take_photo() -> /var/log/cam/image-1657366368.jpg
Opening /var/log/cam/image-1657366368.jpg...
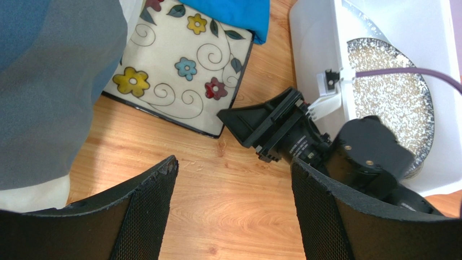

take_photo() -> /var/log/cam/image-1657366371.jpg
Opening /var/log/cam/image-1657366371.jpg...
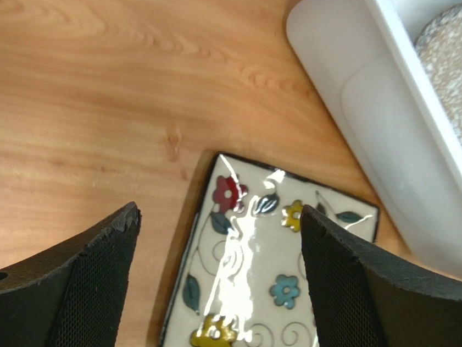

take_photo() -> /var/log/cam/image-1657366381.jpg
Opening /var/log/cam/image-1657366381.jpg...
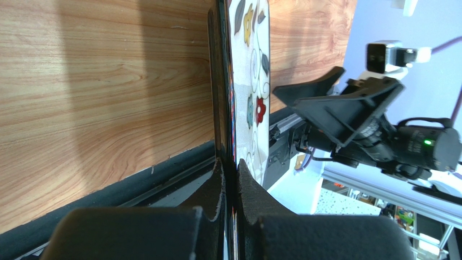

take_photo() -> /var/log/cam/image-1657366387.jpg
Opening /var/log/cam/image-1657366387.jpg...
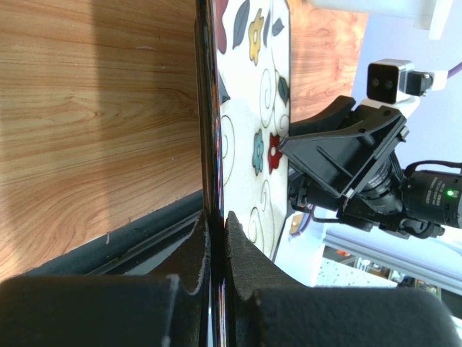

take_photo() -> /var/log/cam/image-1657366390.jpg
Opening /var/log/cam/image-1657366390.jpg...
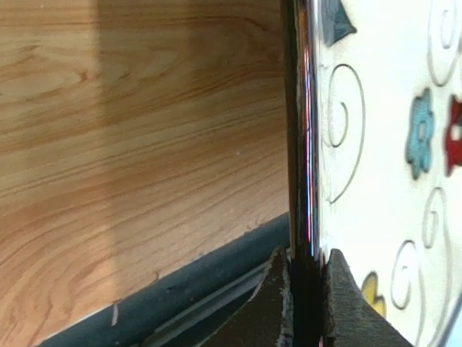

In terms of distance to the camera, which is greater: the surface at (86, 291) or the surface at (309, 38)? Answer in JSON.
{"value": "surface at (86, 291)"}

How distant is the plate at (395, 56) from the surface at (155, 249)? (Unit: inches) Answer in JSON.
{"value_in": 4.3}

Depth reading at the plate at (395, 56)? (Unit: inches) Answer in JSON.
{"value_in": 8.0}

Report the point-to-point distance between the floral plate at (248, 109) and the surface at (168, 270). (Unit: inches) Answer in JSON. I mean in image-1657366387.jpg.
{"value_in": 6.1}

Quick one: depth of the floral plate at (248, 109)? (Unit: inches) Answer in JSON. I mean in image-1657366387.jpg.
{"value_in": 8.4}

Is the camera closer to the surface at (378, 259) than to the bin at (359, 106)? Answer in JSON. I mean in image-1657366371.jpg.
{"value": true}

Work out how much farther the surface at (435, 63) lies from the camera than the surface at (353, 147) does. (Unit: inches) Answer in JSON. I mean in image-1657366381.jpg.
{"value_in": 6.1}

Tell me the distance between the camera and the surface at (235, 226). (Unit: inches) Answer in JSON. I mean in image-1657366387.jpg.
{"value_in": 4.7}

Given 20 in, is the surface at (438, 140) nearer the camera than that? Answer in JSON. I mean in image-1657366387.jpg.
{"value": false}

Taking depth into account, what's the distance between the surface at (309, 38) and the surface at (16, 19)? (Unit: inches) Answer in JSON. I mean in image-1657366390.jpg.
{"value_in": 3.5}

